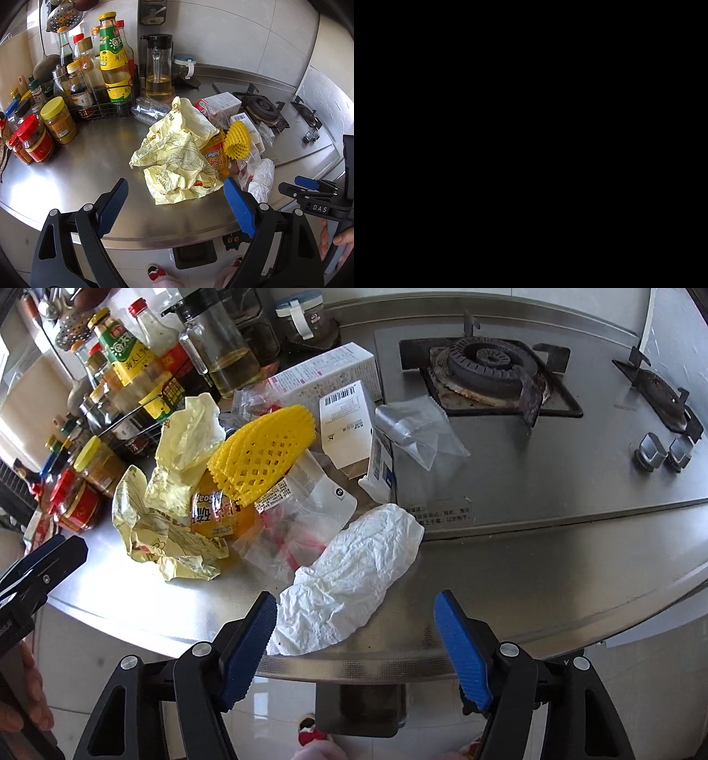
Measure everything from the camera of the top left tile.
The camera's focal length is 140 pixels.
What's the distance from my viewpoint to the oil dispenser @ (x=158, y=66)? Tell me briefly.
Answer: About 309 millimetres from the camera.
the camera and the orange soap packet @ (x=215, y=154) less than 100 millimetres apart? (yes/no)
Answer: no
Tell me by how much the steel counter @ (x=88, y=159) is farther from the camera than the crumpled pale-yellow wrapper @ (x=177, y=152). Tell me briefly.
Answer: By about 92 millimetres.
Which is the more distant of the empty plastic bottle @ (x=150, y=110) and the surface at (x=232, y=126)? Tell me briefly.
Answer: the empty plastic bottle @ (x=150, y=110)
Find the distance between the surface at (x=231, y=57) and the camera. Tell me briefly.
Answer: Looks like 511 millimetres.
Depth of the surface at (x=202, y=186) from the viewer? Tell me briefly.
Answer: The camera is 192 millimetres from the surface at (x=202, y=186).
